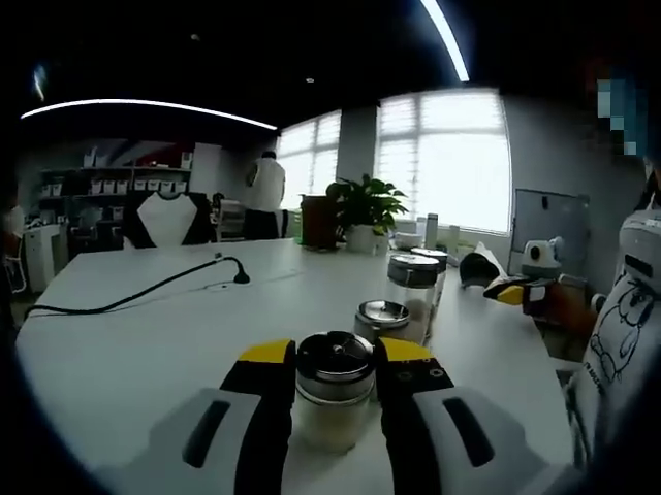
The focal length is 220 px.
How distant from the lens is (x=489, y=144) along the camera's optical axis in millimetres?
1811

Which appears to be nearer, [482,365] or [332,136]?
[482,365]

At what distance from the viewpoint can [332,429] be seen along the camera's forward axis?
9.8 cm

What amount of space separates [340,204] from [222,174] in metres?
4.800

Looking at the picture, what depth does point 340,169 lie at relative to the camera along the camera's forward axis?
3.141m

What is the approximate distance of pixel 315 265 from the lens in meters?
0.699

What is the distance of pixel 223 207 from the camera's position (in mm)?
2673

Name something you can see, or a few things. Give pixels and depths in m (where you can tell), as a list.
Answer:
- white table (155, 340)
- short glass seasoning bottle (333, 390)
- potted plant (364, 211): 0.979 m
- black cable (134, 296)

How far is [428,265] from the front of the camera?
0.202 metres

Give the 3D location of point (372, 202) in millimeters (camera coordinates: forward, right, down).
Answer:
(963, 160, -191)

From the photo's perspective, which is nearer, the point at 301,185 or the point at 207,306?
the point at 207,306

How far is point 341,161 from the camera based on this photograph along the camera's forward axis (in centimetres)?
312.2

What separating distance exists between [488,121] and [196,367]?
2.936 meters

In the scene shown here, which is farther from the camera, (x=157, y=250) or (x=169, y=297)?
(x=157, y=250)

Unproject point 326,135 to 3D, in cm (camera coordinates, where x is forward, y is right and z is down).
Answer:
(334.3, -17.1, -184.8)

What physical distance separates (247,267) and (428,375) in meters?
0.597

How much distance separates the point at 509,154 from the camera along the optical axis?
64.97 inches

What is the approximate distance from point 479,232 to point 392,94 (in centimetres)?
216.7
